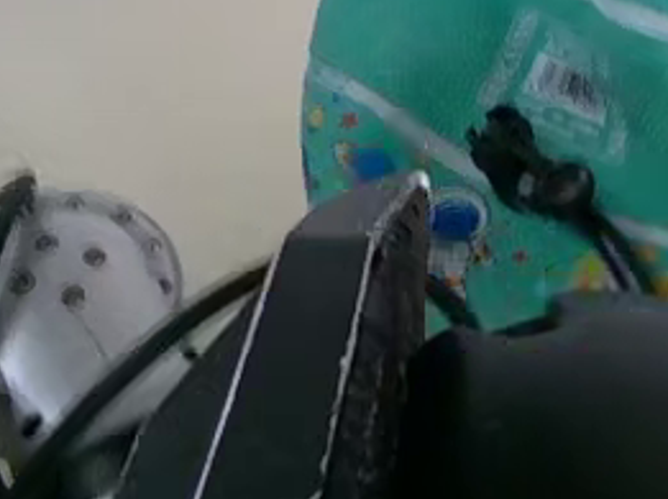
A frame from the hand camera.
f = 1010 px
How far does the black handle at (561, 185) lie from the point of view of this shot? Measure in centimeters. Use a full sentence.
The z-distance from the camera to the black handle at (561, 185) is 25.5 cm.
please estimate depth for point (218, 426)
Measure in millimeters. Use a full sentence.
The distance from the camera to point (218, 426) is 65 mm.
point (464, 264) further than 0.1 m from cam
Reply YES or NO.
YES.
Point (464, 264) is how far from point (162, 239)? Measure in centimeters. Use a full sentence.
A string stretched from point (162, 239) to point (464, 264) would measure 8.2 cm.
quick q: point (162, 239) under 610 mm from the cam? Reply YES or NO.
YES.
